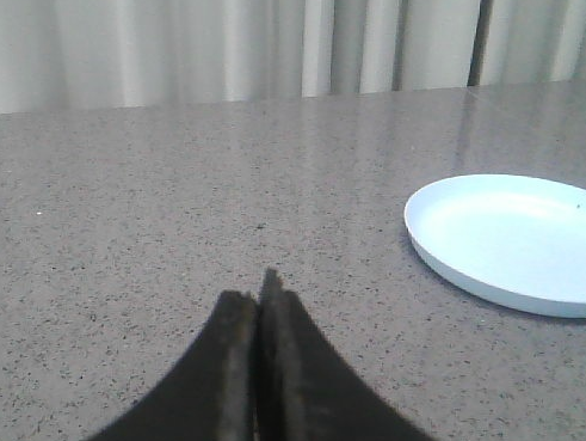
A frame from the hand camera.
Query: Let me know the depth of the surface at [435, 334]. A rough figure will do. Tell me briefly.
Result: Roughly 37 cm from the viewpoint.
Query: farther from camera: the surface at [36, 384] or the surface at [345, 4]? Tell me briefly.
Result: The surface at [345, 4].
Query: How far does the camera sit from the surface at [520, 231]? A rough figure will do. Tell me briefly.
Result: Around 48 cm.
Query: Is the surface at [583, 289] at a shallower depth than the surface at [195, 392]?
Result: no
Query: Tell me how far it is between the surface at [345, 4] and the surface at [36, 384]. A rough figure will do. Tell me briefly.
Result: Roughly 61 cm in a straight line.
